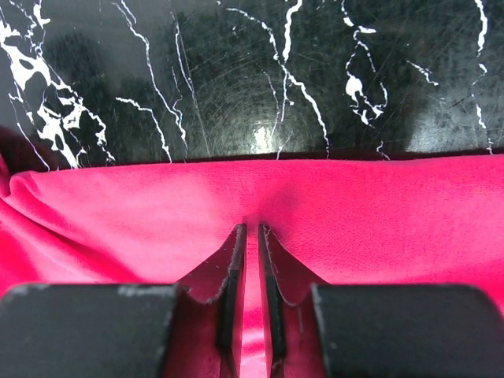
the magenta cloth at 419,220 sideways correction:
Right: 6.7 centimetres.
